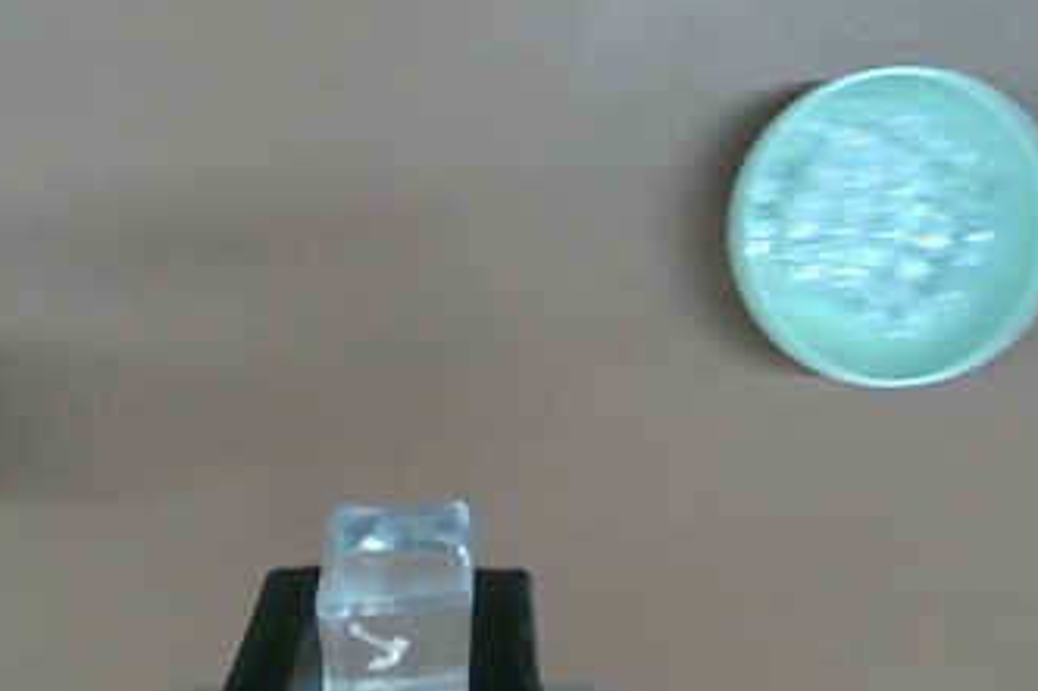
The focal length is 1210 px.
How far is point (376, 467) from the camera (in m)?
0.569
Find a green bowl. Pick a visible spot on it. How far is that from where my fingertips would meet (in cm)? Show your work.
Where the fingertips would meet: at (396, 636), depth ≈ 16.4 cm
Green bowl: at (895, 220), depth ≈ 53.1 cm
Ahead = object depth − fingertip depth = 53.1 − 16.4 = 36.7 cm
Right of the fingertips ≈ 19.5 cm
Down from the fingertips ≈ -4.9 cm
Total distance = √(ahead² + right² + down²) = √(36.7² + 19.5² + (-4.9)²) = 41.8 cm
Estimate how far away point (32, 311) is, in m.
0.565
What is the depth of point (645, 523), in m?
0.570
